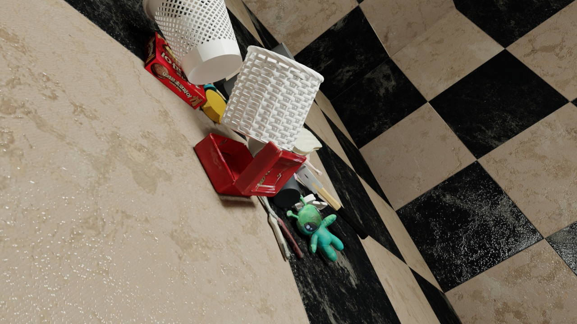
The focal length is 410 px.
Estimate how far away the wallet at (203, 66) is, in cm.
116.2
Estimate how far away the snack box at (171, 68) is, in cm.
98.0
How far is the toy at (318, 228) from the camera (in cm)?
109.3
